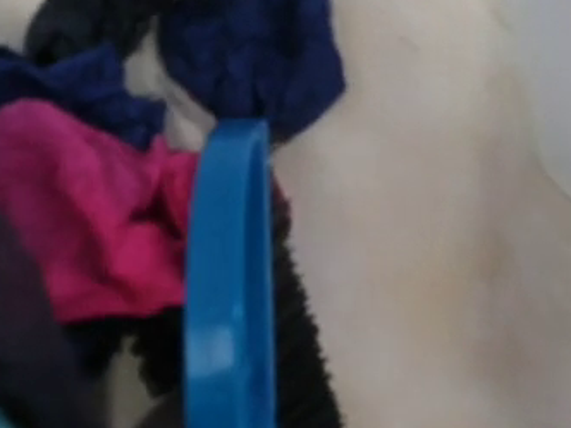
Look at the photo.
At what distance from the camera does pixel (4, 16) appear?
Approx. 17 cm
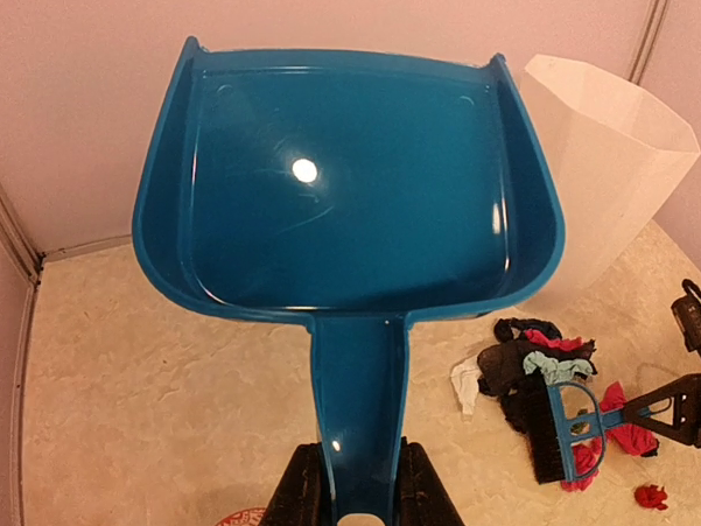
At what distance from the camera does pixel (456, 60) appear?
Approx. 56 cm
